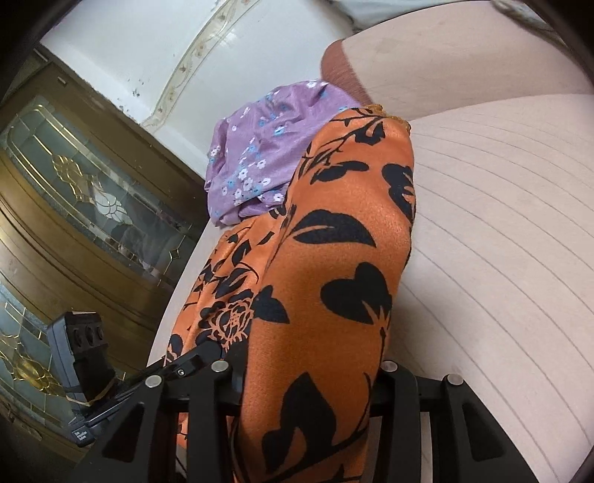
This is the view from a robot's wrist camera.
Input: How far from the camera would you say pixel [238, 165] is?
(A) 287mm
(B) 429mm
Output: B
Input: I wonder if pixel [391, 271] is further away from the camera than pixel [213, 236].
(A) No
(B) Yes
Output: A
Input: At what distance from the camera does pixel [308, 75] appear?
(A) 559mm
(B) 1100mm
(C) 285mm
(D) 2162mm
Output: A
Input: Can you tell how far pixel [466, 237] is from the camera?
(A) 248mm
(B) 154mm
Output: B
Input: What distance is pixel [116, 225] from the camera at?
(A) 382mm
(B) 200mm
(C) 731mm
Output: C
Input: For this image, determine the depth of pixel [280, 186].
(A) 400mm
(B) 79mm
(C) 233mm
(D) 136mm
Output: A
